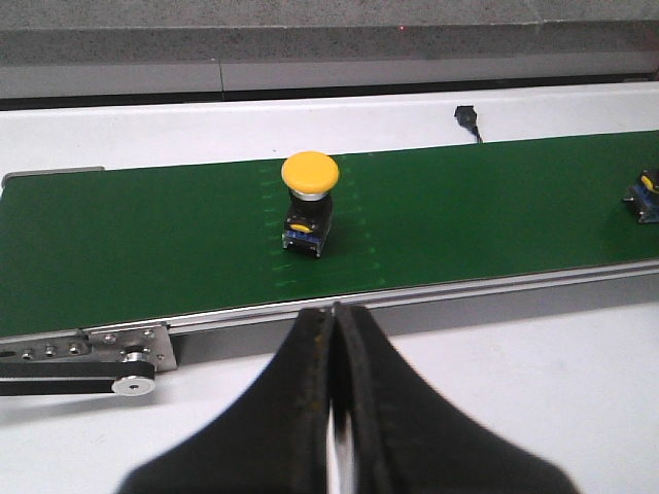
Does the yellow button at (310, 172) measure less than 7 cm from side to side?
Yes.

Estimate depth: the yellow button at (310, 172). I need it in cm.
32.3

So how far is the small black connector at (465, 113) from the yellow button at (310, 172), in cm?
34.4

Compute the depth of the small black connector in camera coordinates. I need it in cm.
60.2

